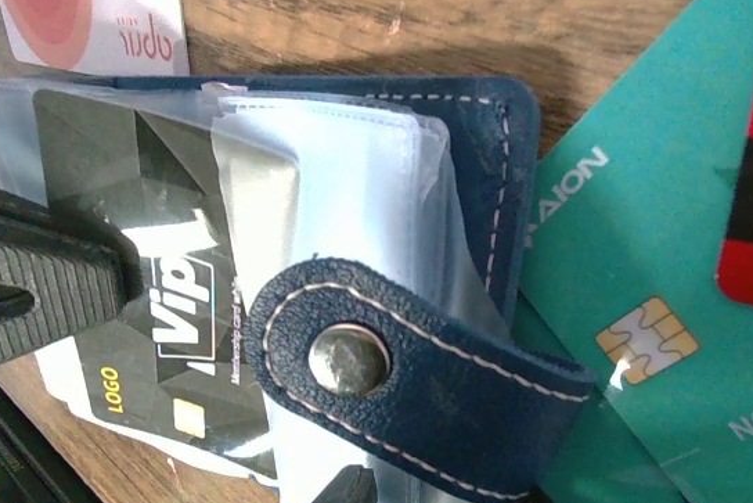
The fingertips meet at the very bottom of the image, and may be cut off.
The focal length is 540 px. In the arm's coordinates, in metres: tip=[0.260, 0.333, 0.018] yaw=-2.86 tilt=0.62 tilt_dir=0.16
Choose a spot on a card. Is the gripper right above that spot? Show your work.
Card: at (87, 21)
Spot straight below the gripper: (433, 497)
Gap right in the image ≈ -0.104 m
Gap up in the image ≈ 0.083 m
Image right, in the arm's axes = (cos(yaw), sin(yaw)) = (cos(-2.86), sin(-2.86)) = (-0.961, -0.278)
Image up, in the arm's axes = (-sin(yaw), cos(yaw)) = (0.278, -0.961)
Move = gap right × image right + gap up × image up = -0.104 × (-0.961, -0.278) + 0.083 × (0.278, -0.961) = (0.123, -0.051) m
Goal = tip + move = (0.260, 0.333) + (0.123, -0.051) = (0.383, 0.282) m
Length of the move = √(0.123² + (-0.051)²) = 0.133 m
Lined up (within 0.02 m)? 0.133 ≥ 0.02, so no
